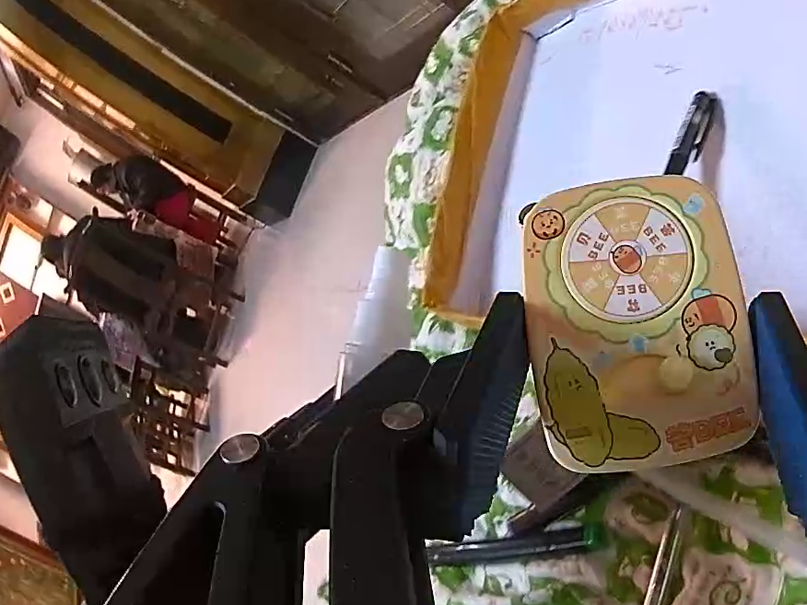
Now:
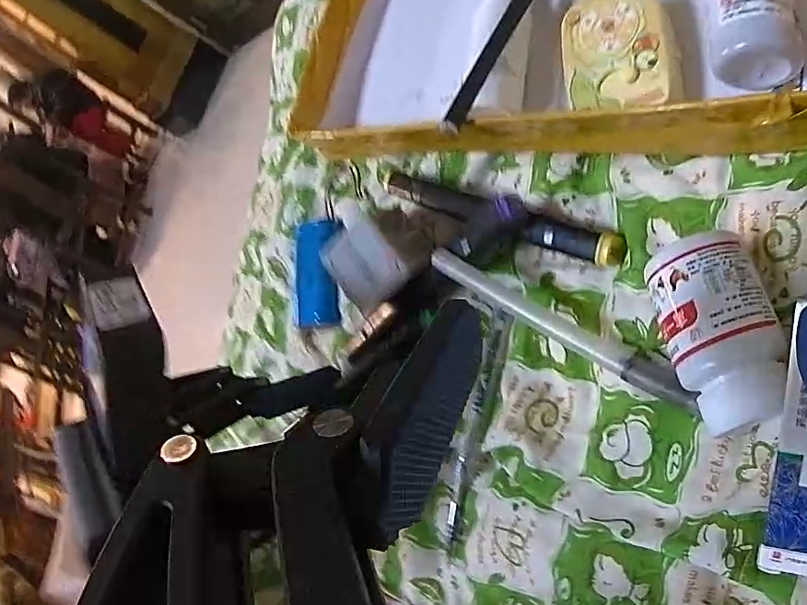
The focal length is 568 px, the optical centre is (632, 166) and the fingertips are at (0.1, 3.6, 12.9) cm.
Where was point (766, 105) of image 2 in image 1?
out of view
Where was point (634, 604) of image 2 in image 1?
out of view
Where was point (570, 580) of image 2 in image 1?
out of view
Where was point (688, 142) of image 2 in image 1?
out of view
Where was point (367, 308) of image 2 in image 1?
[535, 498]
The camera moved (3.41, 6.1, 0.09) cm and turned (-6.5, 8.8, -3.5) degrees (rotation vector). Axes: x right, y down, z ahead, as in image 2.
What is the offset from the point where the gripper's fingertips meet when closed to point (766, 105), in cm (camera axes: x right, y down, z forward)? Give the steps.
Match in image 1: out of view, so can't triangulate
Estimated depth ≈ 17.3 cm
Right of the camera = (x − centre x) × depth ÷ focal length = (766 − 632) × 17.3 ÷ 568 = 4.1 cm
Down from the camera = (y − centre y) × depth ÷ focal length = (105 − 166) × 17.3 ÷ 568 = -1.9 cm
Offset = (right, down, depth) − fingertips = (4.1, -1.9, 17.3) − (0.1, 3.6, 12.9) = (4.0, -5.5, 4.4) cm
Between the fingers? no
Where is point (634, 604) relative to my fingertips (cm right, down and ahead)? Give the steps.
Match in image 1: out of view, so can't triangulate
Estimated depth ≈ 15.2 cm
Right of the camera ≈ 0.1 cm
Down from the camera ≈ 15.1 cm
Offset = (right, down, depth) − fingertips = (0.1, 15.1, 15.2) − (0.1, 3.6, 12.9) = (0.0, 11.5, 2.3) cm
Between the fingers? no
